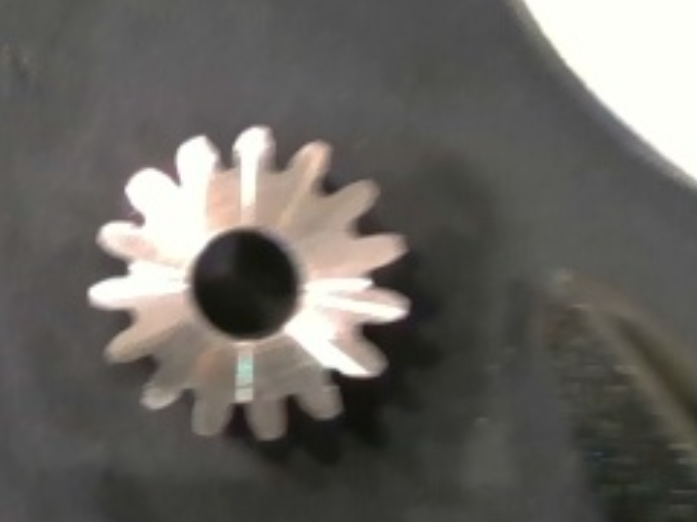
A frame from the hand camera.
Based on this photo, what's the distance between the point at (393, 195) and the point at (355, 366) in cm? The distance is about 3.0 cm.
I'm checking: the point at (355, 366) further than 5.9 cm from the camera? yes
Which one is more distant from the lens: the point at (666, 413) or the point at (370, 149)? The farther one is the point at (370, 149).
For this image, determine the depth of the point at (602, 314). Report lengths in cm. 12.4 cm, roughly.
